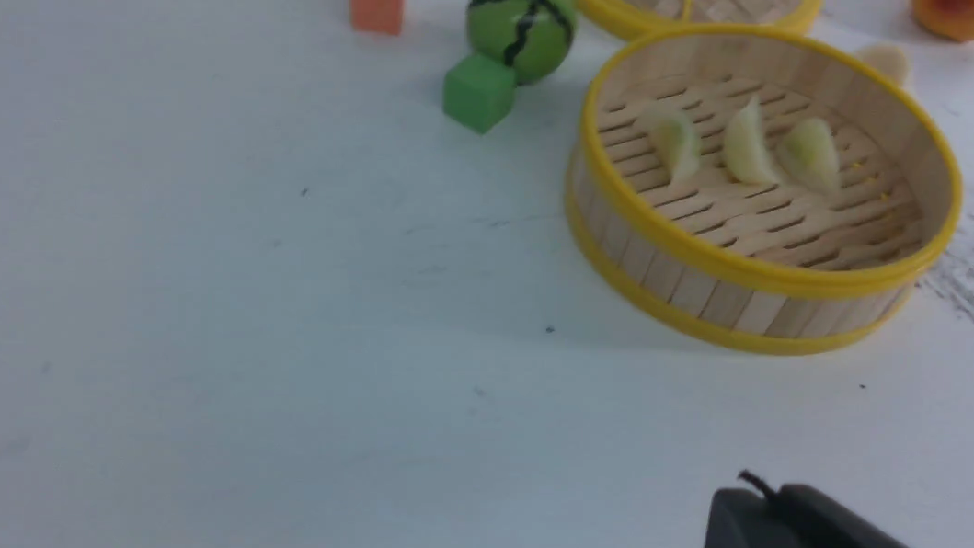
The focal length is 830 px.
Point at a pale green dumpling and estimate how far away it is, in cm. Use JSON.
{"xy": [809, 159], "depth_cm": 50.9}
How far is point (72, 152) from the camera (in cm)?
52.2
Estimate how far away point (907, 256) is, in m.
0.470
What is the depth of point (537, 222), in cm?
52.0
